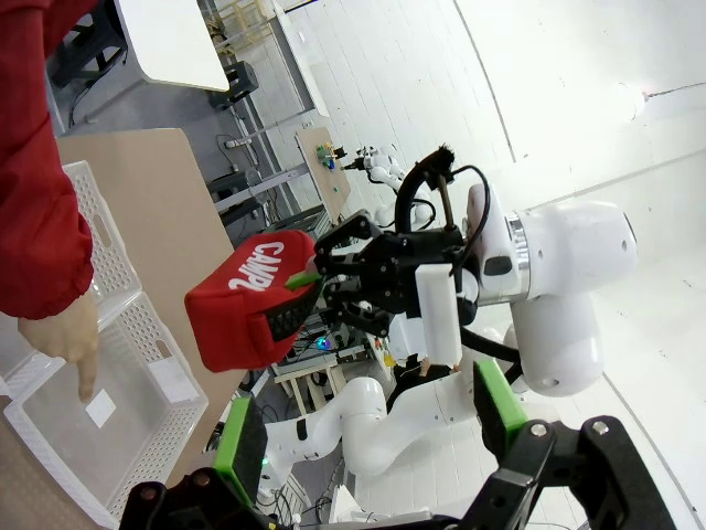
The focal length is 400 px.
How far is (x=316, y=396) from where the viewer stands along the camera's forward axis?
3065 mm

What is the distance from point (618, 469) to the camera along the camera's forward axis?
7.4cm

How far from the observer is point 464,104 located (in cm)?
357.9

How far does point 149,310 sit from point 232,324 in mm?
312

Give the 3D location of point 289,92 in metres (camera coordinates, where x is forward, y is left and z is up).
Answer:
(3.756, 0.661, 1.821)

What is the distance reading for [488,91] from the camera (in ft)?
11.45

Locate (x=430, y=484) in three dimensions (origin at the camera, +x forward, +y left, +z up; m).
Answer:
(2.685, -0.569, -1.588)

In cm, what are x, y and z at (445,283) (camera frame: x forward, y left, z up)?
(26.5, -6.1, -0.8)

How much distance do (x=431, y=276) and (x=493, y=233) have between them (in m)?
0.07

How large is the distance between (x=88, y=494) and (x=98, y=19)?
5.987 ft

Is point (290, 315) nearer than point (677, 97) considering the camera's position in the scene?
Yes

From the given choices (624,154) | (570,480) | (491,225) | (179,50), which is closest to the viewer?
(570,480)

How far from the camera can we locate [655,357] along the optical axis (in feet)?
8.76

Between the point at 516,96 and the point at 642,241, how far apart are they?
2.19 m

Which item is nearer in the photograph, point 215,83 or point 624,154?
point 215,83

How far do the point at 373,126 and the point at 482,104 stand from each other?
1107mm

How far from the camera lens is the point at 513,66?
3.35m

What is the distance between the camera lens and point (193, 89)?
9.744 ft

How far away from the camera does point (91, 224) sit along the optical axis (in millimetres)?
496

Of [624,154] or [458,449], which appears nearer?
[458,449]

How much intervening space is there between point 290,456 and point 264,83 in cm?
379.4

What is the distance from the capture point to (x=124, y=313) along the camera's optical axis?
547 millimetres

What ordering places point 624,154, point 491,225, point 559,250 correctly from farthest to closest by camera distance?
point 624,154
point 559,250
point 491,225
